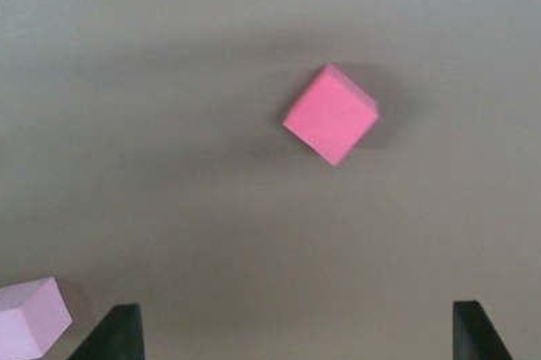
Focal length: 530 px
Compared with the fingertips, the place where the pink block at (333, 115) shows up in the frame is higher.
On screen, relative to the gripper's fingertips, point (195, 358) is lower.
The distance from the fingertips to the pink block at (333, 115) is 29.9 cm.
